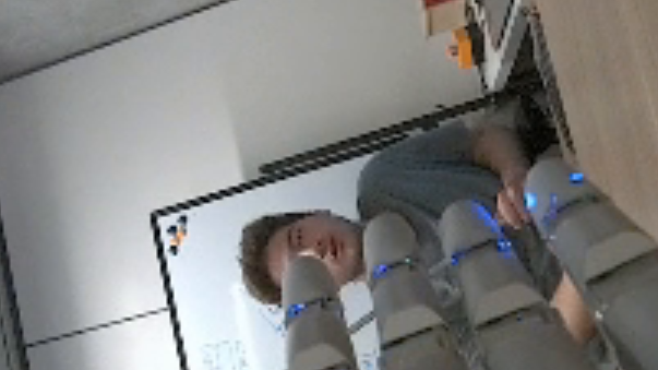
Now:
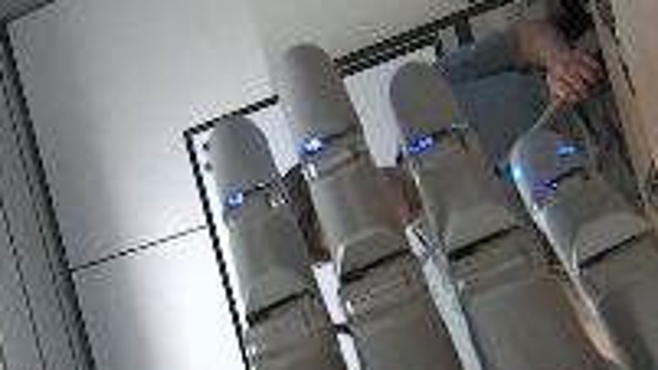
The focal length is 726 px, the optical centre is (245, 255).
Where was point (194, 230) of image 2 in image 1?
[155, 312]
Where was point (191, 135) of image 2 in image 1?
[158, 217]
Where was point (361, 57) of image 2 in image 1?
[331, 151]
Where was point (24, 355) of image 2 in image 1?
out of view
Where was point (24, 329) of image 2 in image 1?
out of view
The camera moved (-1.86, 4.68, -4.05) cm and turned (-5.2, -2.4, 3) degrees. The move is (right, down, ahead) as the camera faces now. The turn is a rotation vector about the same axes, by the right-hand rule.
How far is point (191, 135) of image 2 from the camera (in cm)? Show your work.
In image 1: (158, 217)
Lens distortion: small, but non-square pixels can throw off triangulation
Depth by eye ≈ 222.2 cm
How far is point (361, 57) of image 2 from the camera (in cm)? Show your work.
In image 1: (331, 151)
Lens distortion: small, but non-square pixels can throw off triangulation
Depth by eye ≈ 208.7 cm
